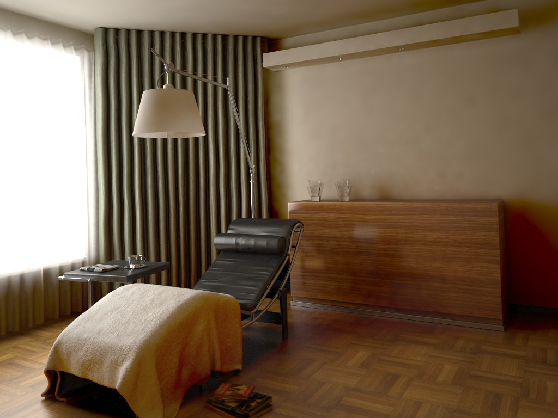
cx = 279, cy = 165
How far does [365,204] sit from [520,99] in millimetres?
1433

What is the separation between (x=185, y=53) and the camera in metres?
4.45

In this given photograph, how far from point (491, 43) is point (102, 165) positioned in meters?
3.38

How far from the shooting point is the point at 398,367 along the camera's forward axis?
2803 mm

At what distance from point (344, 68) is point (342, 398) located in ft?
9.42

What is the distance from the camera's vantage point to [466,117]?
12.8ft

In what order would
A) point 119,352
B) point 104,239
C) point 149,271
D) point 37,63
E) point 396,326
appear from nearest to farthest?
point 119,352, point 149,271, point 396,326, point 37,63, point 104,239

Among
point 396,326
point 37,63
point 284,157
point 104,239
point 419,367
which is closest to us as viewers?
point 419,367

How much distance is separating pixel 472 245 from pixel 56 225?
3205 millimetres

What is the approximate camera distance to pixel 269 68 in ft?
15.2

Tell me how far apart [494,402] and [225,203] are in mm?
2760

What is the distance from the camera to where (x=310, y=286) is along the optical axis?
13.4 feet

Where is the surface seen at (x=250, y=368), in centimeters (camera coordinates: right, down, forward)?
(-17, 120, 285)

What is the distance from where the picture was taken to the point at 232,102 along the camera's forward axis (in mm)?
3798

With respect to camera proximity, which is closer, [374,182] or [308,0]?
[308,0]

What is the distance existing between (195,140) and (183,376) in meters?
2.48

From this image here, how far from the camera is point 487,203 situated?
3.40 m

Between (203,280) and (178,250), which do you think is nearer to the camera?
(203,280)

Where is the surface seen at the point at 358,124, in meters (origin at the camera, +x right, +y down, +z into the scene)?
(0.72, -0.37, 4.34)

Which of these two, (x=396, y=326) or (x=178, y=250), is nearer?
(x=396, y=326)

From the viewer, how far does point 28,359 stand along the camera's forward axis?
3099 millimetres

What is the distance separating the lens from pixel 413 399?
240 cm

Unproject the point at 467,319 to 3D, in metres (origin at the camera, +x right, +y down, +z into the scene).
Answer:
(1.37, 1.11, 3.49)
